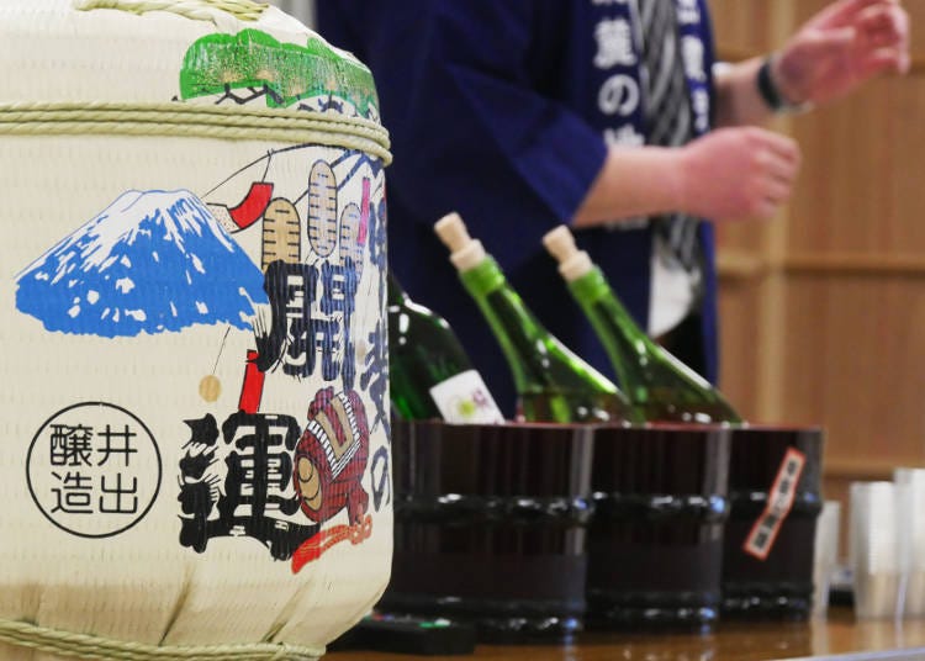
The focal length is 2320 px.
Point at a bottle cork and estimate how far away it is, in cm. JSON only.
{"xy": [459, 242], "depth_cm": 171.4}
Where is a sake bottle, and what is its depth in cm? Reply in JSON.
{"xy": [530, 344], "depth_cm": 181.5}
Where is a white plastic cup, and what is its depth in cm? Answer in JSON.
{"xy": [875, 550], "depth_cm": 186.6}
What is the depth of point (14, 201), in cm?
125.4
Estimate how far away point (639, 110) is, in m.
2.549
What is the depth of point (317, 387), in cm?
129.1
